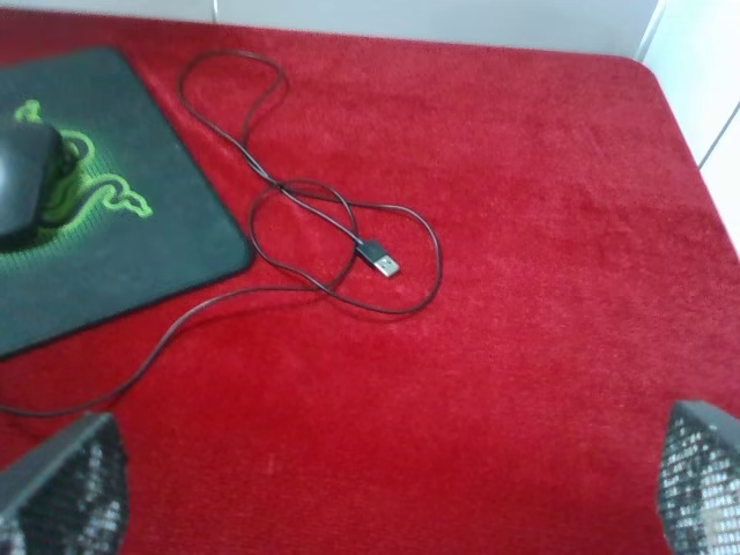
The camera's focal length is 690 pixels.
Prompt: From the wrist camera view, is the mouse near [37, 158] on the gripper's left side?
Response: yes

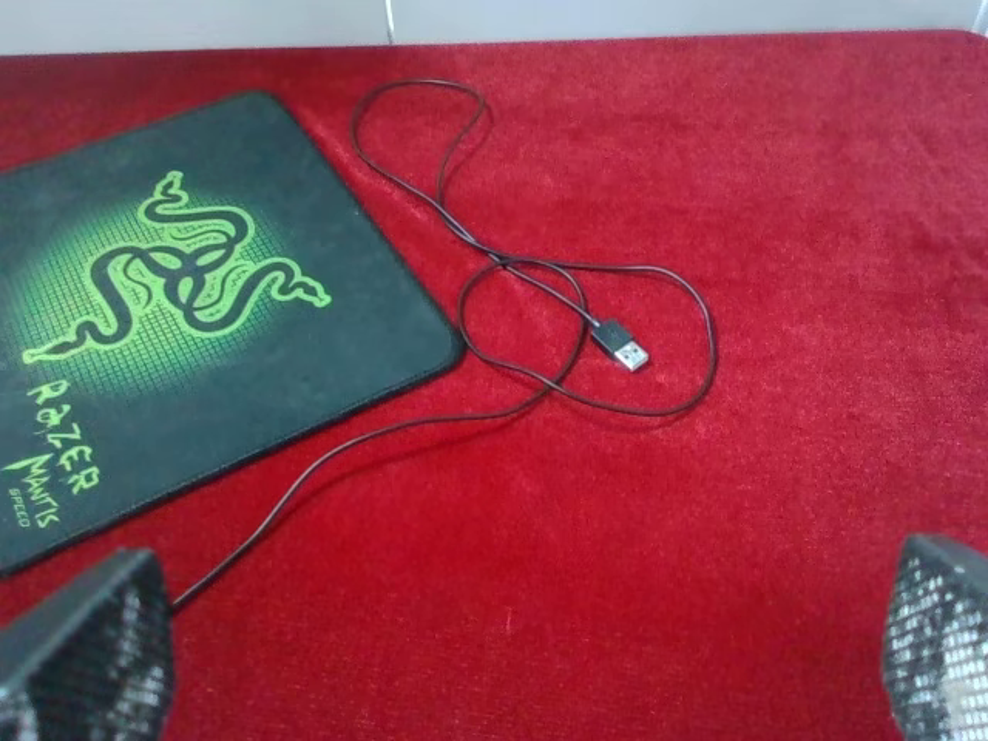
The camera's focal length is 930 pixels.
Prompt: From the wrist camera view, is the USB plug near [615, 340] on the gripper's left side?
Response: no

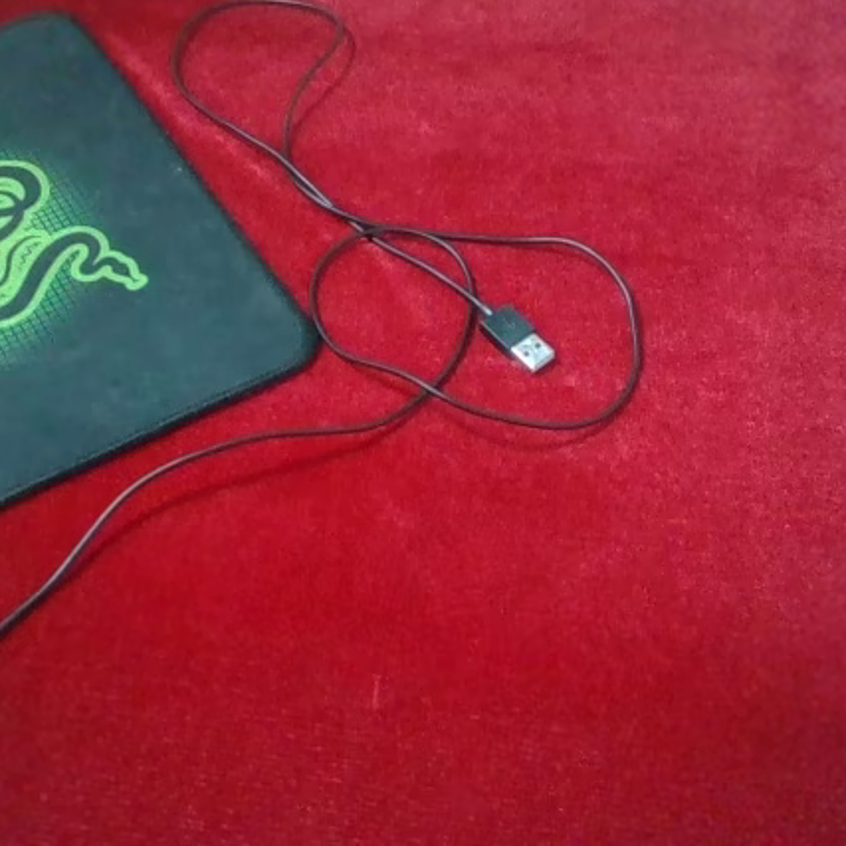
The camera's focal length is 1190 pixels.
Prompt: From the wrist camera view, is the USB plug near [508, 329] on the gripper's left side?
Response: no

